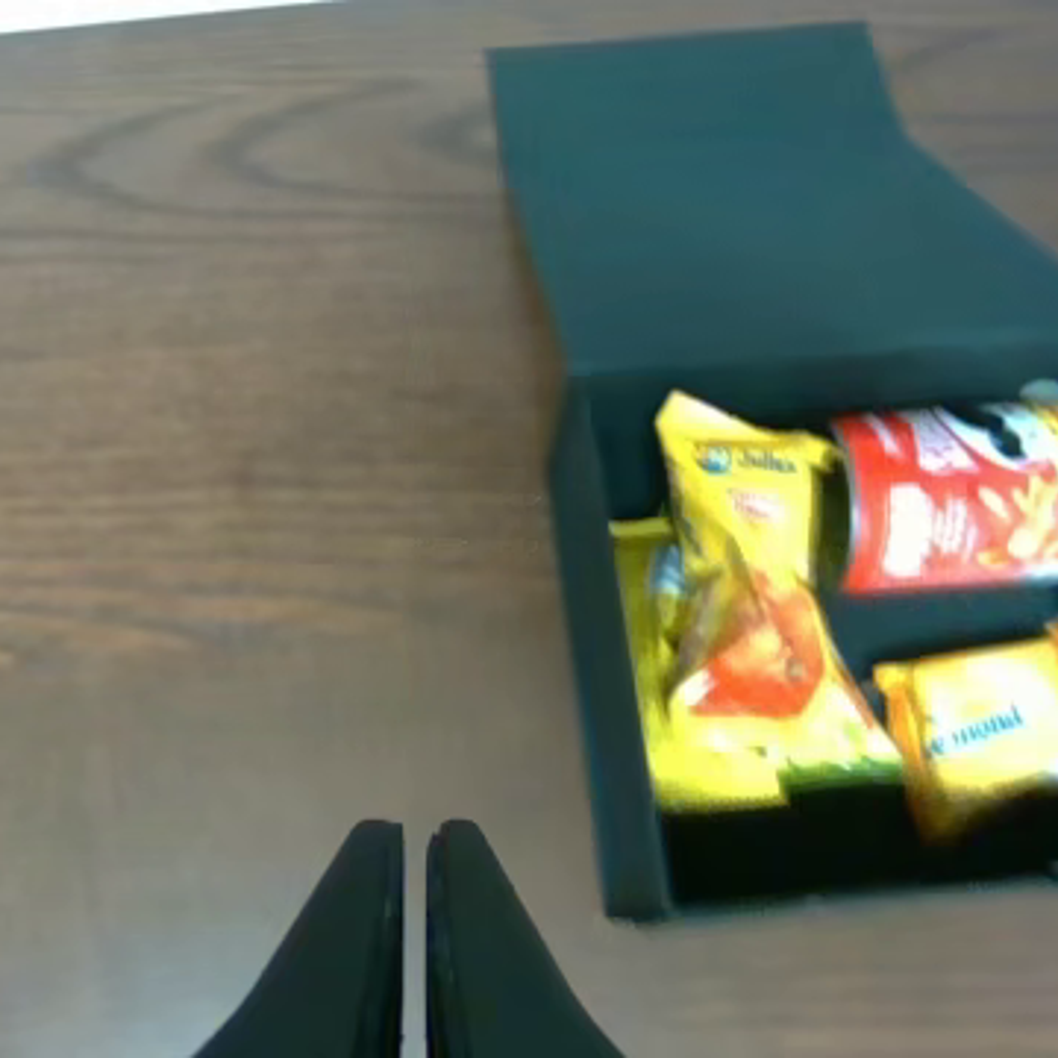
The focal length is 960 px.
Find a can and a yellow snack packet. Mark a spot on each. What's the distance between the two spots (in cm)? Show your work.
Can: pixel (1000, 489), depth ≈ 32.5 cm
Yellow snack packet: pixel (985, 706), depth ≈ 33.7 cm
Difference in the image plane ≈ 7.7 cm
Depth difference = 33.7 − 32.5 = 1.2 cm
Straight-line distance = √(difference in the image plane² + depth difference²) = √(7.7² + 1.2²) = 7.8 cm
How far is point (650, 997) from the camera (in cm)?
33.3
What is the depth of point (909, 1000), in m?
0.33
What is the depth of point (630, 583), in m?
0.36
